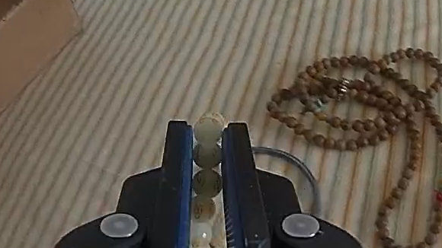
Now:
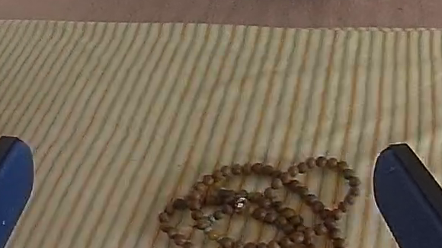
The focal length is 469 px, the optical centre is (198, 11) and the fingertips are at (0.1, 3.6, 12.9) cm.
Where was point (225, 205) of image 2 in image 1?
[330, 90]
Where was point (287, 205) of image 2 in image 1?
[385, 88]
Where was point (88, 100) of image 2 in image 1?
[183, 13]
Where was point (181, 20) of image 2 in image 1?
out of view
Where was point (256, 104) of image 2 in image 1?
[343, 10]
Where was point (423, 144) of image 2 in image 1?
out of view
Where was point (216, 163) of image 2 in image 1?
[315, 58]
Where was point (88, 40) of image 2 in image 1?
out of view
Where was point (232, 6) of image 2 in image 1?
out of view
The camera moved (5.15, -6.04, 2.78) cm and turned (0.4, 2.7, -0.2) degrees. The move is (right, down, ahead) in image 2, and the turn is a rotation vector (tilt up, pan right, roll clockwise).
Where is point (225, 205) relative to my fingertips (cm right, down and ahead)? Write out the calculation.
Match in image 1: (330, 90)
Lens distortion: too large to triangulate
Estimated depth ≈ 25.0 cm
Right of the camera ≈ 1.6 cm
Down from the camera ≈ 11.0 cm
From the fingertips = (right, down, depth) - fingertips = (1.6, 11.0, 25.0) - (0.1, 3.6, 12.9) = (1.5, 7.4, 12.1) cm
Between the fingers? no
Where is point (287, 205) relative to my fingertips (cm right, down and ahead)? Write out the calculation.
Match in image 1: (385, 88)
Lens distortion: too large to triangulate
Estimated depth ≈ 25.0 cm
Right of the camera ≈ 5.1 cm
Down from the camera ≈ 11.1 cm
From the fingertips = (right, down, depth) - fingertips = (5.1, 11.1, 25.0) - (0.1, 3.6, 12.9) = (5.0, 7.5, 12.1) cm
Between the fingers? no
